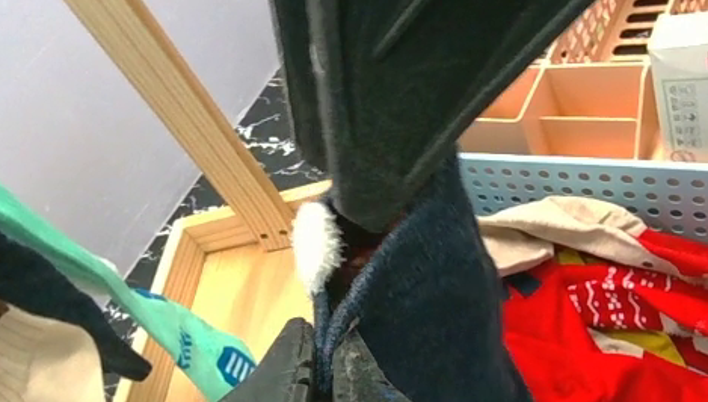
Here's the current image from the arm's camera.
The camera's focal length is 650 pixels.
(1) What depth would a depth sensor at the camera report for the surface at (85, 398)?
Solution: 13.1 in.
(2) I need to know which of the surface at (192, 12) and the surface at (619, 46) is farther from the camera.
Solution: The surface at (192, 12).
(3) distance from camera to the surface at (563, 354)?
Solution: 16.0 in.
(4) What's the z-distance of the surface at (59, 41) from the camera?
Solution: 27.1 in.
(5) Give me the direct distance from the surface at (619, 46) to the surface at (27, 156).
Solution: 23.8 in.
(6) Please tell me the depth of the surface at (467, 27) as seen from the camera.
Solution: 4.7 in.
